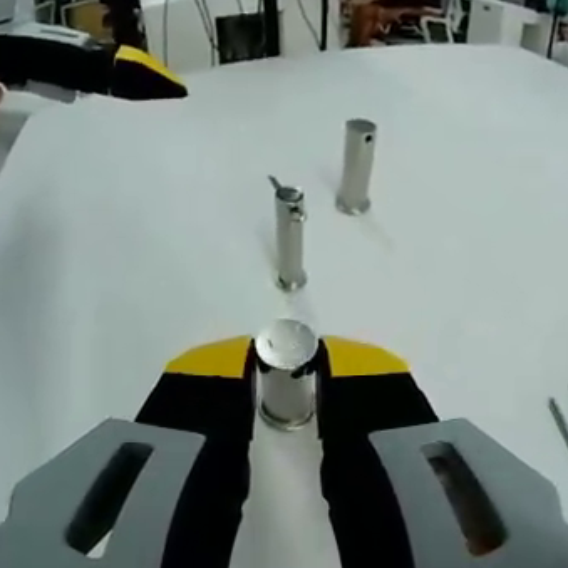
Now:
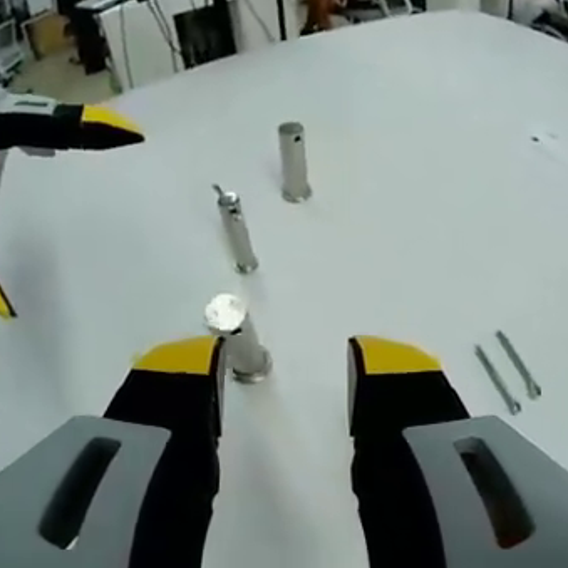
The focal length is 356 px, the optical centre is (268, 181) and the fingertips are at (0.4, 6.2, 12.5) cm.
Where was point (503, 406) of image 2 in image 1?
out of view
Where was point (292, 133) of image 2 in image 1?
[363, 131]
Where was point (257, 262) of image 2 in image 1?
[305, 278]
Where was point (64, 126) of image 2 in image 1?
[93, 62]
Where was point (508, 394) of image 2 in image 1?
out of view
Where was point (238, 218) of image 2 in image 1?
[298, 219]
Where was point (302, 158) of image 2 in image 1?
[368, 162]
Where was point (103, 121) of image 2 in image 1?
[139, 61]
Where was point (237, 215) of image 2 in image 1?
[297, 214]
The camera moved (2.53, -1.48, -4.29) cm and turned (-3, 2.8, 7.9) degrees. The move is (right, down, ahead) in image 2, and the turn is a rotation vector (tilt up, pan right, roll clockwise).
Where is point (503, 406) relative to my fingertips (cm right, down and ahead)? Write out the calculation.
Same point in image 1: out of view, so can't triangulate
Estimated depth ≈ 13.6 cm
Right of the camera ≈ 13.2 cm
Down from the camera ≈ 12.6 cm
From the fingertips = (right, down, depth) - fingertips = (13.2, 12.6, 13.6) - (0.4, 6.2, 12.5) = (12.8, 6.4, 1.1) cm
Between the fingers? no
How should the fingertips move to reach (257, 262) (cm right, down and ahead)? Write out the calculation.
Same point in image 1: (305, 278)
Lens distortion: small
Corrected for the turn = (305, 278) rotated by (3, -2.8, -7.9) degrees = (299, 253)
Shift in x = 299 - 257 = 42 px
Pixels from centre = 299 - 268 = 31 px
Depth = (focal length · move right - pixels from centre · move ahead) / shift = (356 · 2.53 - 31 · (-4.29)) / 42 = (900.68 - (-132.99)) / 42 = 1033.67 / 42 = 24.6 cm
Right of the camera = (x - centre x) · depth / focal length = (257 - 268) · 24.6 / 356 = -0.8 cm
Down from the camera = (y - centre y) · depth / focal length = (262 - 181) · 24.6 / 356 = 5.6 cm
From the fingertips = (right, down, depth) - fingertips = (-0.8, 5.6, 24.6) - (0.4, 6.2, 12.5) = (-1.2, -0.6, 12.1) cm
Between the fingers? no
